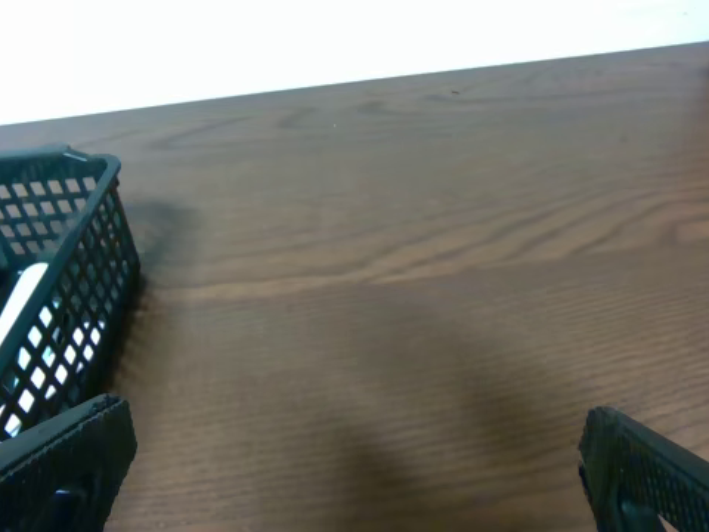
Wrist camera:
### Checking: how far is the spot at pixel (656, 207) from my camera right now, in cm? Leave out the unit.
36.4

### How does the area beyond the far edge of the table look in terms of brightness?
It is very bright and looks almost pure white.

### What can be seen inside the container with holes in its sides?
a white object

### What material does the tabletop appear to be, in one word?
Wood

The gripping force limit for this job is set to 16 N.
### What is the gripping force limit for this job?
The gripping force limit is 16 N.

